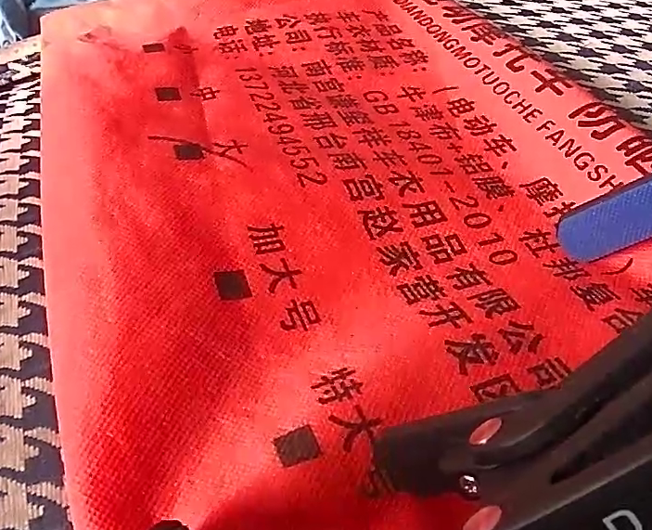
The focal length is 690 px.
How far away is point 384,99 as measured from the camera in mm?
304

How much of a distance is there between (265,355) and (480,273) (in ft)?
0.25

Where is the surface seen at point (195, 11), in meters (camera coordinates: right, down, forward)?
(-0.074, -0.139, 0.356)

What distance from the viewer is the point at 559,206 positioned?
248mm

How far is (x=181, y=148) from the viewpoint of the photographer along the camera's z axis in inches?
10.13

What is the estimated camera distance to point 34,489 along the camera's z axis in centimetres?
17.4

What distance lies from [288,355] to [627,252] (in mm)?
119

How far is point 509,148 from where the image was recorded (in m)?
0.28

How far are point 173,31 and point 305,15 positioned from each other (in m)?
0.07

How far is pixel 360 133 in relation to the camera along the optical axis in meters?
0.28

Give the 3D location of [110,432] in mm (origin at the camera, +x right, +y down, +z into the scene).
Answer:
(-57, 41, 169)

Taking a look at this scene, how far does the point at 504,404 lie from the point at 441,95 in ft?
0.69

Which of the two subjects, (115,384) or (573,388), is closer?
(573,388)

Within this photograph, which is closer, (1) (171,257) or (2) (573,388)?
(2) (573,388)

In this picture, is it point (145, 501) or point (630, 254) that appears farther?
point (630, 254)

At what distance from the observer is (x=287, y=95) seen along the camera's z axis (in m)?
0.30

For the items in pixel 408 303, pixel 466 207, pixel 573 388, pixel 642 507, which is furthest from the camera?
pixel 466 207

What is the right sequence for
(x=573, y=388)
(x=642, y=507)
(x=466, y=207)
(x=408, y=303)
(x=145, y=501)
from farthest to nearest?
(x=466, y=207) > (x=408, y=303) > (x=145, y=501) > (x=573, y=388) > (x=642, y=507)

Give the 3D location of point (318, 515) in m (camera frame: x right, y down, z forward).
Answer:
(-0.002, 0.057, 0.151)

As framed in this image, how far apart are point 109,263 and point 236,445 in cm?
7.5

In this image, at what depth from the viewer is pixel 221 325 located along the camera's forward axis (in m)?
0.20

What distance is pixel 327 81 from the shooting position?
31.4 cm

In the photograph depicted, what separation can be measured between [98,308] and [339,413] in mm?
78
